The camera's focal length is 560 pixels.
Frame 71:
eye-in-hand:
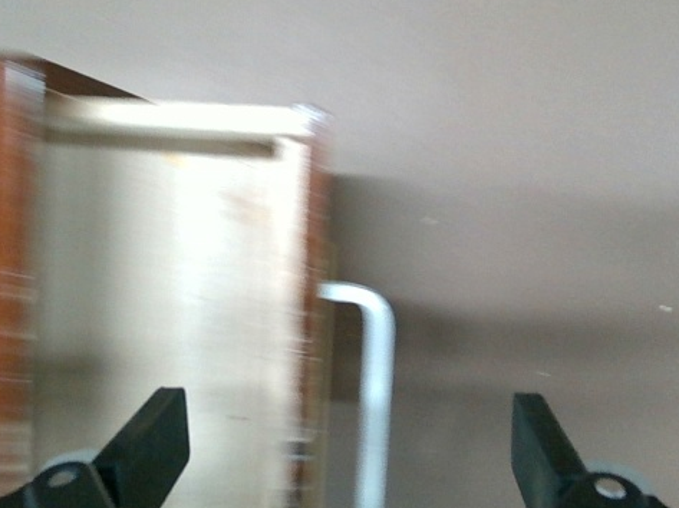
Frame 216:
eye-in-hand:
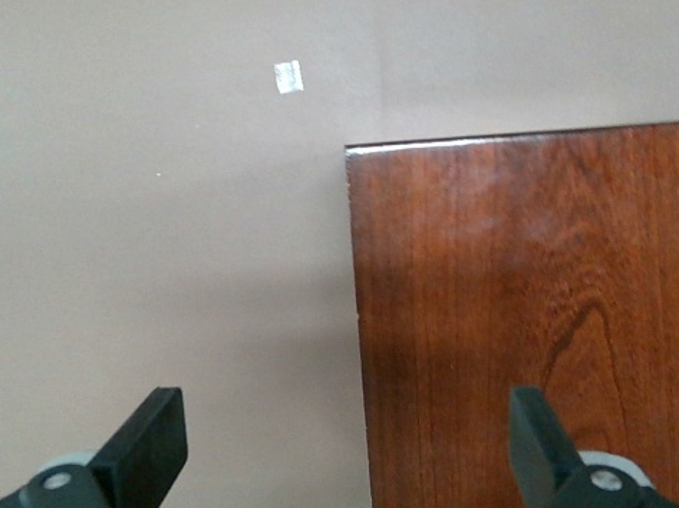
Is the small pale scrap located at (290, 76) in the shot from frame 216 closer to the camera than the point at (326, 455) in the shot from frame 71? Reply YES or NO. NO
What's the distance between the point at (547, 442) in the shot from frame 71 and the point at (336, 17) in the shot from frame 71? 350mm
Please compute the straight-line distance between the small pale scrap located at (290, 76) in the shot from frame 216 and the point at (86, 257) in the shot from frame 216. 284mm
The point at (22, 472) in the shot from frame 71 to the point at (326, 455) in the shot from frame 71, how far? 241mm
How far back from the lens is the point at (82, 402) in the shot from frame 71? 275mm
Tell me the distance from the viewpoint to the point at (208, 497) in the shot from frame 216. 629mm
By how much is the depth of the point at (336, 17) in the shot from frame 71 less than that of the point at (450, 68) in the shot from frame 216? 145mm
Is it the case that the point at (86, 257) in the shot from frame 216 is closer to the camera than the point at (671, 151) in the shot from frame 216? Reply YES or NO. NO
